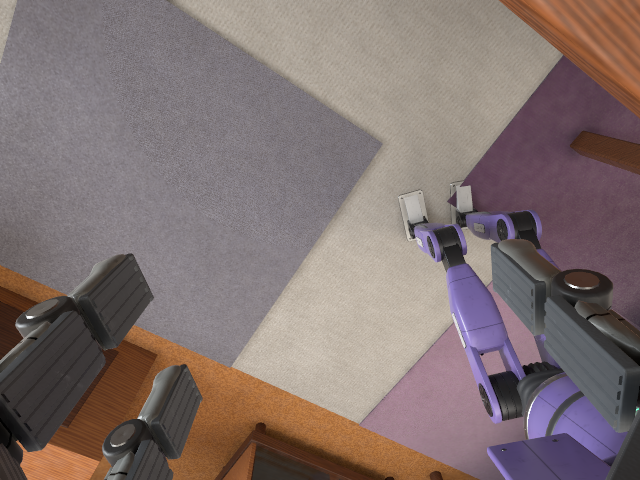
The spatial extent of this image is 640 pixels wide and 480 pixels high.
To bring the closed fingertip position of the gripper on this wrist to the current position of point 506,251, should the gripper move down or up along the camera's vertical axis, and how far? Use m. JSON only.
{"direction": "up", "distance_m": 0.020}

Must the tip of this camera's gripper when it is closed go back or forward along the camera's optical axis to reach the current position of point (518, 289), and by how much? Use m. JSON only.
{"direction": "back", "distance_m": 0.027}

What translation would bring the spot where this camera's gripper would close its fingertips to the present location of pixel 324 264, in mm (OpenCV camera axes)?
(17, 81, 1489)

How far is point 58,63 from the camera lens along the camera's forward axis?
4.266ft

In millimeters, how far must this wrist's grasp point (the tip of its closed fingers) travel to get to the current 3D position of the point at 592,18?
678

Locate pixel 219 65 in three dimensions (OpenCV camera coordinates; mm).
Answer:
(-341, -591, 1310)

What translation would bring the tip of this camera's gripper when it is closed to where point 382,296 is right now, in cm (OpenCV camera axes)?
(27.5, 22.7, 156.0)

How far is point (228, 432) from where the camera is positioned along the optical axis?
207.4 cm

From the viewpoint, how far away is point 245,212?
1529 mm

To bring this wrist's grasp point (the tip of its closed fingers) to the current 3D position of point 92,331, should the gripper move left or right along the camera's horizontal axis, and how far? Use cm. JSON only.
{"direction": "left", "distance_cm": 7.5}

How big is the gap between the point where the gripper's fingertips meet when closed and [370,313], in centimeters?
164.1

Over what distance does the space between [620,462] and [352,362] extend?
1.883m

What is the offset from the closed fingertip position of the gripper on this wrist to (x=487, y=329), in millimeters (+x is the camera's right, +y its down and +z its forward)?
(404, 194, 785)

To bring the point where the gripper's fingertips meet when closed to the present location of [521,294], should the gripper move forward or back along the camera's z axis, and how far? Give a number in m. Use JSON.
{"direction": "back", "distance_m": 0.028}

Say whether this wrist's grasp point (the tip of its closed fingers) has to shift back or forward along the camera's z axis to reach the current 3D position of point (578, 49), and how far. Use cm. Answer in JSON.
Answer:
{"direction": "forward", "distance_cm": 44.8}

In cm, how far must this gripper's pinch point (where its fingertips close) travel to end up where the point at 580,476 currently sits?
44.9

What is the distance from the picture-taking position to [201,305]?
1706mm

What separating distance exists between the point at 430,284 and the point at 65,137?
1.543m

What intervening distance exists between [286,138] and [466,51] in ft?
2.242

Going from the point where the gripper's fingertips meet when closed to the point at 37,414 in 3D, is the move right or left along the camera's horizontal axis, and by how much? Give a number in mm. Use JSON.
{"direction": "left", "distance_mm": 69}
